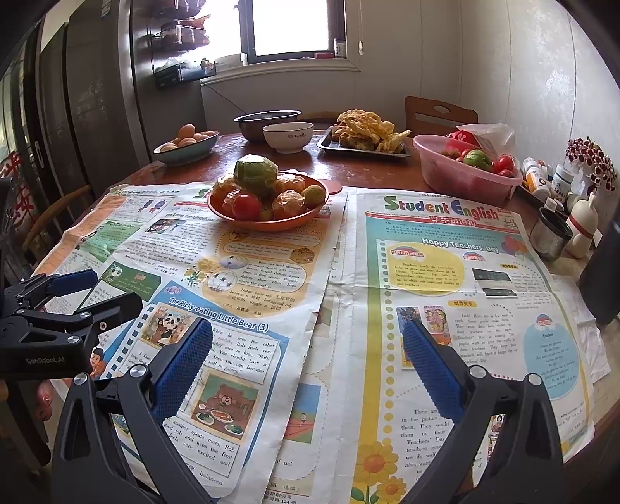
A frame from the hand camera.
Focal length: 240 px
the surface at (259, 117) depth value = 628 mm.
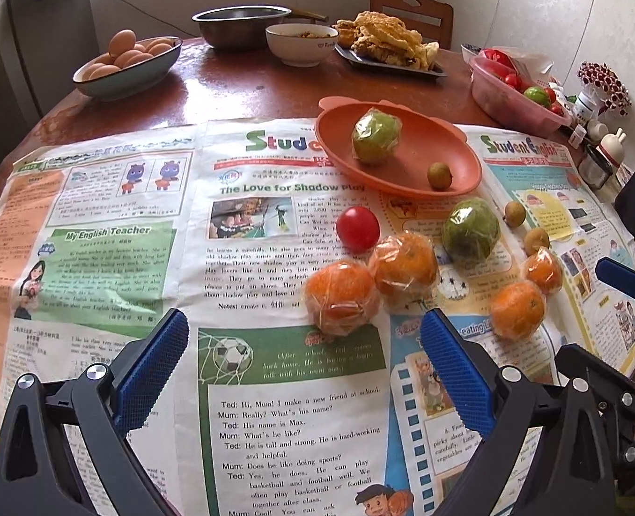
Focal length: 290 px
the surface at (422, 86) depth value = 385 mm.
